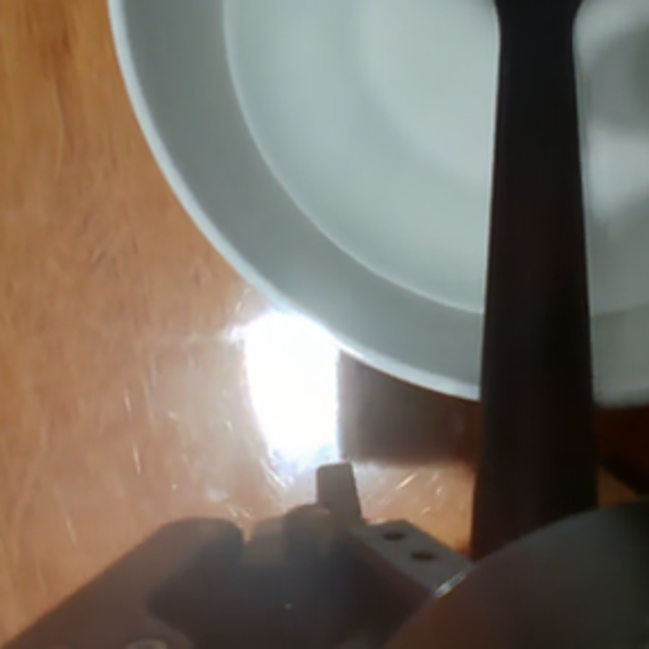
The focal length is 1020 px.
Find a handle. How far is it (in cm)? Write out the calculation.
Location: (537, 377)
Edge pixels: (490, 266), (586, 270)
Apparent size = √((586 − 490)² + (270 − 266)²) = 96 px
Real size ≈ 1.8 cm
Depth = focal length × real size / apparent size = 1020 × 1.8 / 96 = 19.1 cm
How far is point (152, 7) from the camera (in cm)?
21.4
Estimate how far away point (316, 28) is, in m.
0.26
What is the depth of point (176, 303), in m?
0.28
